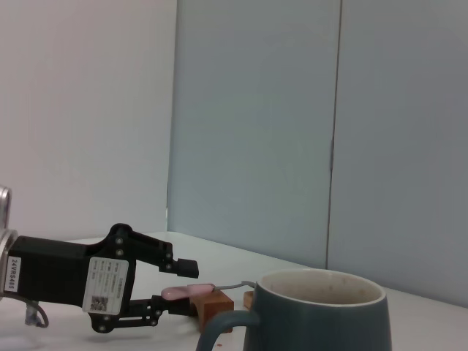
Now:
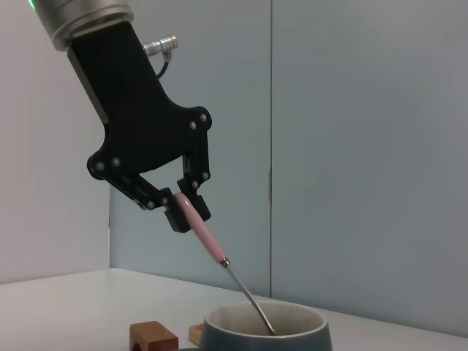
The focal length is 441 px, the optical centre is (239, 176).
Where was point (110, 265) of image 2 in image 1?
[168, 228]
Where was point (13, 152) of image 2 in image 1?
[80, 114]
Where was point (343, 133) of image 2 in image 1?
[415, 102]
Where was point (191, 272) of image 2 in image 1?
[246, 240]
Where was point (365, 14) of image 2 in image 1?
out of view
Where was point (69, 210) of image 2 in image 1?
[131, 173]
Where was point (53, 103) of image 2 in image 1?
[117, 67]
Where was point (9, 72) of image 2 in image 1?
[77, 35]
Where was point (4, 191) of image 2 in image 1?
[71, 151]
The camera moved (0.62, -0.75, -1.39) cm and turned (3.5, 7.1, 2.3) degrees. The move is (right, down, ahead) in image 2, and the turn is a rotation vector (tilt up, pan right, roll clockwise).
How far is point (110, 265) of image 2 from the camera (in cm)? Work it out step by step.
Same point in image 1: (168, 228)
Lens distortion: small
With the camera's turn undone = (168, 228) rotated by (-3.5, -7.1, -2.3) degrees = (112, 261)
Parallax in y = 261 − 265 = -4 px, too small to triangulate
Depth ≈ 93.0 cm
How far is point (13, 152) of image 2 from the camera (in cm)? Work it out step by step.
Same point in image 1: (80, 114)
Lens distortion: small
With the camera's turn undone = (80, 114) rotated by (-3.5, -7.1, -2.3) degrees = (14, 147)
Parallax in y = 147 − 152 = -5 px, too small to triangulate
Depth ≈ 77.1 cm
